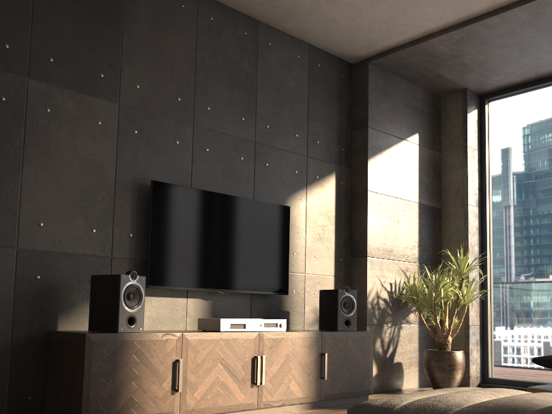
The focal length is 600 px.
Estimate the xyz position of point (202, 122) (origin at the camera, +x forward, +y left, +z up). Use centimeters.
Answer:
(454, 54, 62)

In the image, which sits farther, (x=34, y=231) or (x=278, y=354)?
(x=278, y=354)

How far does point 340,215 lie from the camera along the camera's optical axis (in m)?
5.45

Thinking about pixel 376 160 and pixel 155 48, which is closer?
pixel 155 48

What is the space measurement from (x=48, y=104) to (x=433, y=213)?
12.7 ft

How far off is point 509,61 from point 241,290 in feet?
10.7

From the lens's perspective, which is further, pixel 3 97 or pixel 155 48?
pixel 155 48

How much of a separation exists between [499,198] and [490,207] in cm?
12

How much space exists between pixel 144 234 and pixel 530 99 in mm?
4069

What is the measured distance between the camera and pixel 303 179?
5.19 metres

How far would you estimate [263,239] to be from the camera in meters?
4.69

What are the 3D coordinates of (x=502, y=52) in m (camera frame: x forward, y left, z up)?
(5.36, -2.00, 1.35)

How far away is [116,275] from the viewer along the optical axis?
11.2 ft

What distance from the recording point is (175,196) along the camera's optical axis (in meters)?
4.21

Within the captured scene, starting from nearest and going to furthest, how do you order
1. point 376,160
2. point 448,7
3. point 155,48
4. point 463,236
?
point 155,48, point 448,7, point 376,160, point 463,236

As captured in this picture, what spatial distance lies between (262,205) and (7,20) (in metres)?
2.08

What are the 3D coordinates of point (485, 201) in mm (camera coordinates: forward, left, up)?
(6104, -2143, 57)

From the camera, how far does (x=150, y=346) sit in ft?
11.3

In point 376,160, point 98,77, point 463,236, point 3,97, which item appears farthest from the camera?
point 463,236

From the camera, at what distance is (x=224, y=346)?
3782mm

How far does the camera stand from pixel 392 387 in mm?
5371

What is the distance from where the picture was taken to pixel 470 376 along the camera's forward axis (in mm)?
5659

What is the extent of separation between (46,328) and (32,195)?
0.79 meters
